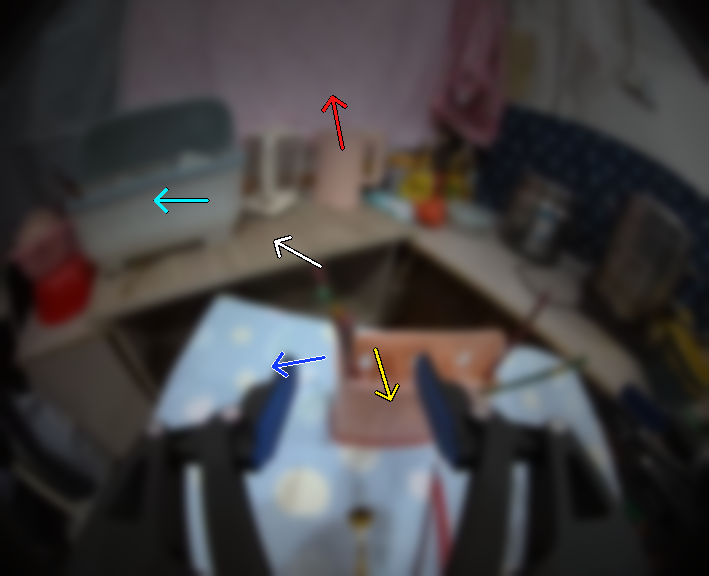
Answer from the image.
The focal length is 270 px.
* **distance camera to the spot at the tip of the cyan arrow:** 38 cm
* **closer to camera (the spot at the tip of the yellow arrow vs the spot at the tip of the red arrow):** The spot at the tip of the yellow arrow
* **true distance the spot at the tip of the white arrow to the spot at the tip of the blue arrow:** 30 cm
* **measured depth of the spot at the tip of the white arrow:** 57 cm
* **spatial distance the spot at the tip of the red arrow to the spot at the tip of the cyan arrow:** 64 cm
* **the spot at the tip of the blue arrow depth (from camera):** 38 cm
